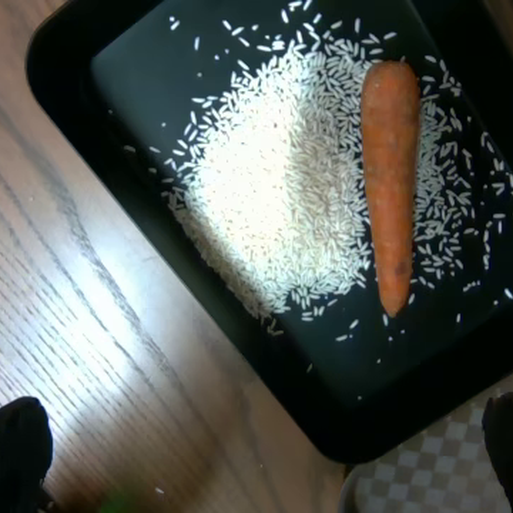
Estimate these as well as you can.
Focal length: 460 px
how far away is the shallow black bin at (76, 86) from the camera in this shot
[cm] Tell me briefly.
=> Roughly 23.5 cm from the viewpoint.
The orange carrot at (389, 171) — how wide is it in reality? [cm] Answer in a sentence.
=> I'd say 2.4 cm.
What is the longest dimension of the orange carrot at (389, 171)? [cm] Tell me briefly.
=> Estimated 13.5 cm.
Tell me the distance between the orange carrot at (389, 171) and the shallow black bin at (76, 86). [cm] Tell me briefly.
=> approx 16.4 cm
